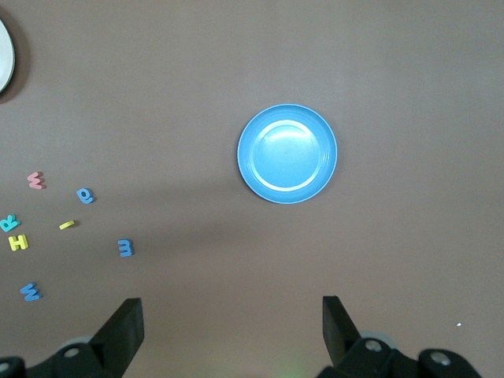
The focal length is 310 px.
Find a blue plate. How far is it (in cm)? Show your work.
Pixel: (287, 149)
Endpoints: (237, 153), (336, 153)
Apparent size = 336 − 237 = 99 px
Real size ≈ 19.6 cm
Distance from the camera = focal length × real size / apparent size = 310 × 19.6 / 99 = 61.4 cm
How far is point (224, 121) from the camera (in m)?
0.613
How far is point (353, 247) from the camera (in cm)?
65.7
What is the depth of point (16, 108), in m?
0.607
